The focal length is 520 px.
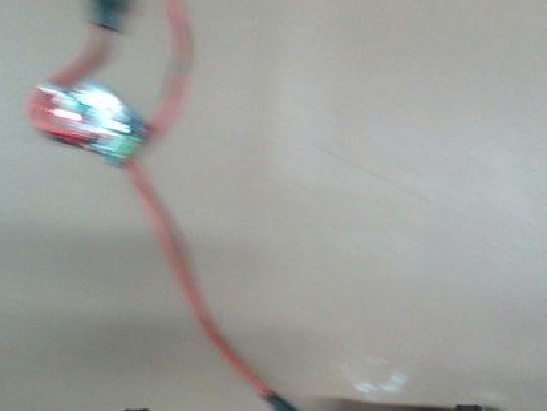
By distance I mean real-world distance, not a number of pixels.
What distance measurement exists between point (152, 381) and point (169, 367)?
1.5cm

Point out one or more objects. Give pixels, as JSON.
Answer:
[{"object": "red wire", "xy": [175, 272]}]

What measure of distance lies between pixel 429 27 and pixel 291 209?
164mm

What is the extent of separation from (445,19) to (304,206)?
169 millimetres

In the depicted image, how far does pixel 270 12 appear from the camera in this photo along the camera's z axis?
0.36m

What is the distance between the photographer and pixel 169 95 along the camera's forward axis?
0.37 meters

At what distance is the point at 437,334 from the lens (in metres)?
0.36

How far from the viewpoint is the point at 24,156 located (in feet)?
1.21

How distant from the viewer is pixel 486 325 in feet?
1.18

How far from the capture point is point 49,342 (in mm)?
370

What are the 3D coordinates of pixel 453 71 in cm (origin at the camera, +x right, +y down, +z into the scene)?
(13.0, -9.7, 36.2)

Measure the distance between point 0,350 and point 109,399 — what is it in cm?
8.0

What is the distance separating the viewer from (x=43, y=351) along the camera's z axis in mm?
370

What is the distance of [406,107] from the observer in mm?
363

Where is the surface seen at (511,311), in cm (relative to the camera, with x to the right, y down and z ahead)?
(17.7, 7.9, 36.0)
